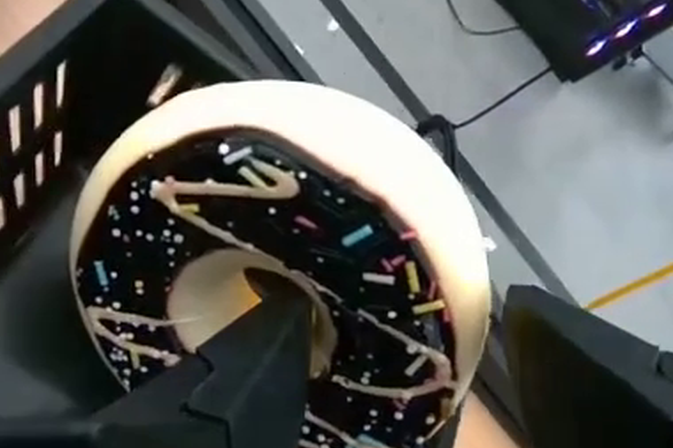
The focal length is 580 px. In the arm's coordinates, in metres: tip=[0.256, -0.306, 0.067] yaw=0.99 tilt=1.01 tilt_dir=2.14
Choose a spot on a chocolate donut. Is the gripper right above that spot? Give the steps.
Chocolate donut: at (372, 287)
Going straight down, the gripper lands at: (405, 303)
Offset right in the image ≈ -0.013 m
Offset up in the image ≈ -0.002 m
Image right, in the arm's axes = (cos(yaw), sin(yaw)) = (cos(0.99), sin(0.99)) = (0.549, 0.836)
Image up, in the arm's axes = (-sin(yaw), cos(yaw)) = (-0.836, 0.549)
Move = offset right × image right + offset up × image up = -0.013 × (0.549, 0.836) + (-0.002) × (-0.836, 0.549) = (-0.005, -0.012) m
Goal = tip + move = (0.256, -0.306) + (-0.005, -0.012) = (0.251, -0.318) m
Length of the move = √((-0.005)² + (-0.012)²) = 0.013 m
Lined up (within 0.02 m)? 0.013 < 0.02, so yes
